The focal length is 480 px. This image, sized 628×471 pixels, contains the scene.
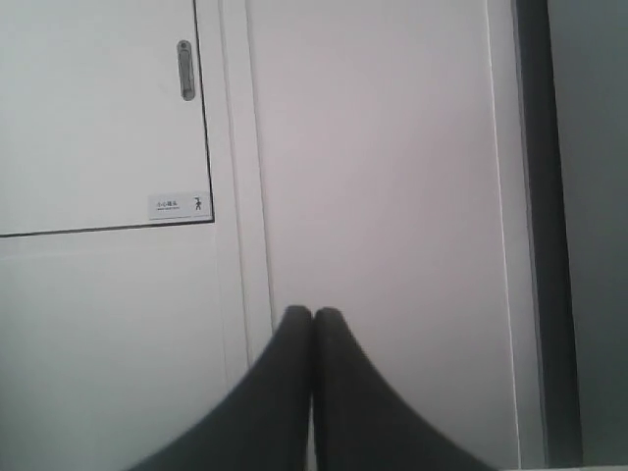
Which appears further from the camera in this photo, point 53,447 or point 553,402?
point 53,447

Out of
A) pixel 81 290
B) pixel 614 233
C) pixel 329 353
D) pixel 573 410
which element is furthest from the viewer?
pixel 81 290

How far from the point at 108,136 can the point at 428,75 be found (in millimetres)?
788

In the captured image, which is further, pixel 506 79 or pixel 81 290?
pixel 81 290

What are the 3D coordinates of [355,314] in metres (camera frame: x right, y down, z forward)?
(0.102, 0.237, 1.154)

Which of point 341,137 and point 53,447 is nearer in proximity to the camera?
point 341,137

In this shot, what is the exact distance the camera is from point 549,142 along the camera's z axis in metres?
1.09

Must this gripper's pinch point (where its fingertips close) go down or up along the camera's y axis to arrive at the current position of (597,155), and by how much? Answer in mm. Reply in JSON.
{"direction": "up", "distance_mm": 149}

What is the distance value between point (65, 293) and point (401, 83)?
0.98 m

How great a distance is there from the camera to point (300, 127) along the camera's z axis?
1.16 meters

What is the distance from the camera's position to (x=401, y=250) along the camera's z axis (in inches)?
44.84

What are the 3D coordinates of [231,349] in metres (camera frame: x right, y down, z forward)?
(-0.202, 0.333, 1.197)

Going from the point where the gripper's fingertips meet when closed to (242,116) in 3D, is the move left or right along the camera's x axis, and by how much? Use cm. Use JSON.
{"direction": "left", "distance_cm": 16.8}

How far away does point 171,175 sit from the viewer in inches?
46.99

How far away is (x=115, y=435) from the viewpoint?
4.065 ft

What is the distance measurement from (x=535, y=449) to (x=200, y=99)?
1135mm

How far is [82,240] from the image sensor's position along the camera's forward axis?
48.25 inches

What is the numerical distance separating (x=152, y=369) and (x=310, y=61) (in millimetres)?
853

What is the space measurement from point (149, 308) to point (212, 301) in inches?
6.38

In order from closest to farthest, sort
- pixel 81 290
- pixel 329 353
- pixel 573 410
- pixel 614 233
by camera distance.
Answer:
pixel 329 353 → pixel 614 233 → pixel 573 410 → pixel 81 290

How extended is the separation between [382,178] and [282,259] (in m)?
0.31

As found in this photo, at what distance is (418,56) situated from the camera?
113.0 centimetres

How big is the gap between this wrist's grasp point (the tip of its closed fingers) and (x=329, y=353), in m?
0.03

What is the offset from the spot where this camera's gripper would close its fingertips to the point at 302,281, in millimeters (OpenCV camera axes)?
(-24, 128, 1048)

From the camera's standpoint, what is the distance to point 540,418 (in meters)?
1.12

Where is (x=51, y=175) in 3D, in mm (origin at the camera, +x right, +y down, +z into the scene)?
(-655, -100, 1223)

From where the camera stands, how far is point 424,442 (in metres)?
0.07
